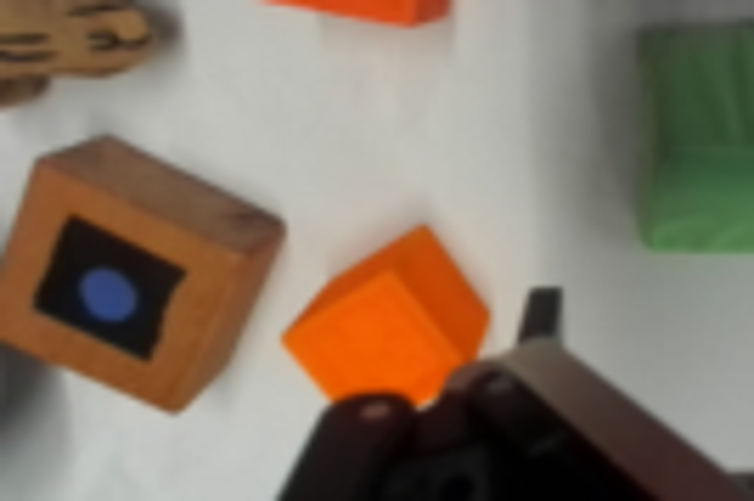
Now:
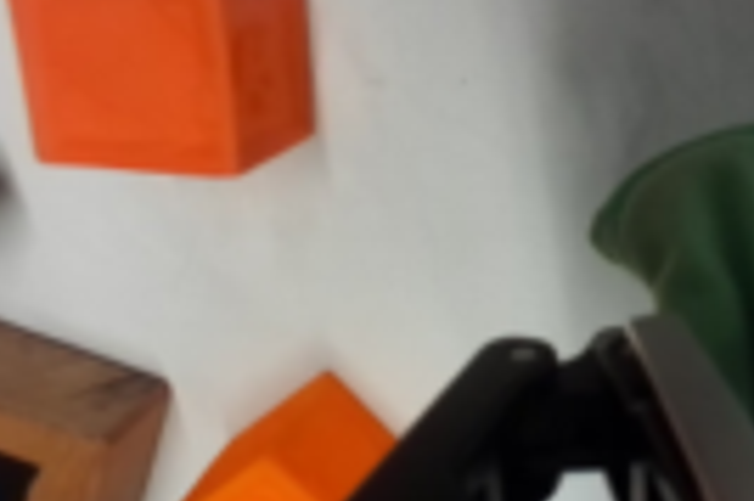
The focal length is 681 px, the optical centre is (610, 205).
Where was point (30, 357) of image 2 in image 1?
[177, 184]
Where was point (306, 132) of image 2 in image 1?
[443, 13]
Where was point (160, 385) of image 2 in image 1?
[278, 225]
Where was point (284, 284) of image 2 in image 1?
[399, 144]
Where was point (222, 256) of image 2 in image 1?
[350, 114]
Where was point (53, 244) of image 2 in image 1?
[207, 90]
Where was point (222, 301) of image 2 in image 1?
[343, 154]
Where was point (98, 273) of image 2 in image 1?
[241, 119]
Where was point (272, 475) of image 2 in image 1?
[393, 286]
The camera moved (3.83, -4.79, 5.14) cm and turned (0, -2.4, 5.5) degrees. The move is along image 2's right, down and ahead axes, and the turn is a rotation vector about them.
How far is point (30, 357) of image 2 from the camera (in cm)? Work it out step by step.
In image 1: (177, 184)
Lens distortion: small
Corrected for the turn = (177, 184) rotated by (0, 2.4, -5.5) degrees = (216, 224)
Shift in x = 216 - 30 = 186 px
Pixels from centre = 216 - 610 = -394 px
Depth = (focal length * move right - pixels from centre * move ahead) / shift = (681 * 3.83 - (-394) * 5.14) / 186 = (2608.23 - (-2025.16)) / 186 = 4633.39 / 186 = 24.9 cm
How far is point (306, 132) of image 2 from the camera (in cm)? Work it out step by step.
In image 1: (443, 13)
Lens distortion: small
Corrected for the turn = (443, 13) rotated by (0, 2.4, -5.5) degrees = (456, 30)
Shift in x = 456 - 306 = 150 px
Pixels from centre = 456 - 610 = -154 px
Depth = (focal length * move right - pixels from centre * move ahead) / shift = (681 * 3.83 - (-154) * 5.14) / 150 = (2608.23 - (-791.56)) / 150 = 3399.79 / 150 = 22.7 cm
